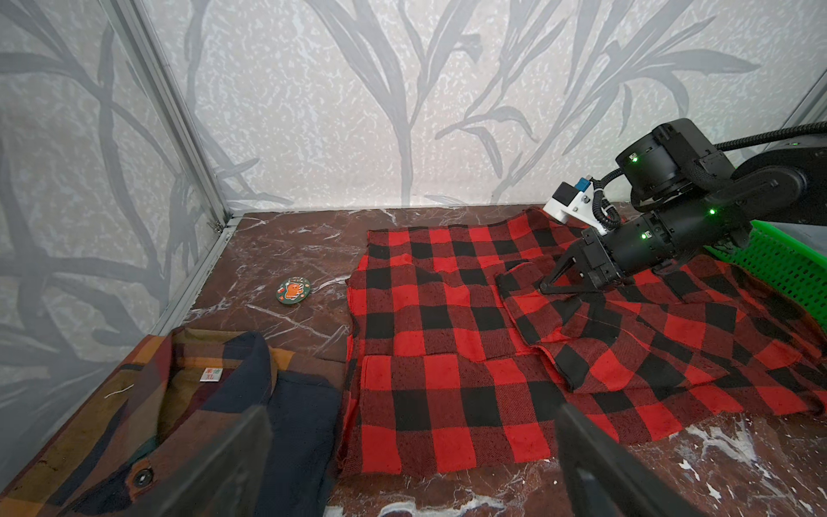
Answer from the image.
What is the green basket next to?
The green basket is next to the red and black checkered cloth, at the right side of the table.

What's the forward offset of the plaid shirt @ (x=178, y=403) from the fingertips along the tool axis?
5.6 inches

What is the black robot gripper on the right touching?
It is touching a red and black checkered cloth.

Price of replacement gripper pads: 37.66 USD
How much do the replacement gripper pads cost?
The replacement gripper pads cost 37.66 USD.

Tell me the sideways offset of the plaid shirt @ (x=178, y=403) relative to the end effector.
9.2 inches to the left

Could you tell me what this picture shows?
A black robot arm is handling a red and black checkered cloth on a brown marbled table, with another plaid garment, a small round patterned object and a green basket nearby.

